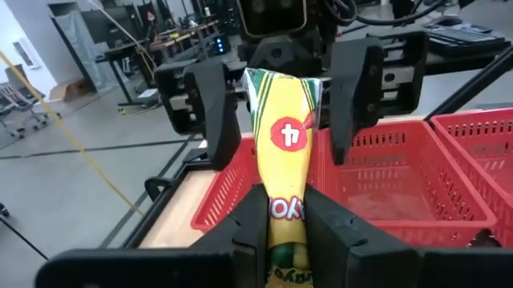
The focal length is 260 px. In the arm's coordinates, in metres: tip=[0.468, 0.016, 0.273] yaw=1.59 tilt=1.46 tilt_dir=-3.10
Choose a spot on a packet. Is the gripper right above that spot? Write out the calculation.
Packet: pixel (286, 173)
Spot straight below the gripper: (282, 191)
Error right in the image ≈ 0.004 m
Error up in the image ≈ -0.011 m (as if seen from straight overhead; perspective puts the point's pixel above the landing spot)
Image right, in the arm's axes = (cos(yaw), sin(yaw)) = (cos(1.59), sin(1.59)) = (-0.019, 1.000)
Image up, in the arm's axes = (-sin(yaw), cos(yaw)) = (-1.000, -0.019)
Move = error right × image right + error up × image up = 0.004 × (-0.019, 1.000) + (-0.011) × (-1.000, -0.019) = (0.011, 0.004) m
Goal = tip + move = (0.468, 0.016) + (0.011, 0.004) = (0.479, 0.020) m
Distance to move = √(0.011² + 0.004²) = 0.012 m
Lined up (within 0.02 m)? 0.012 < 0.02, so yes
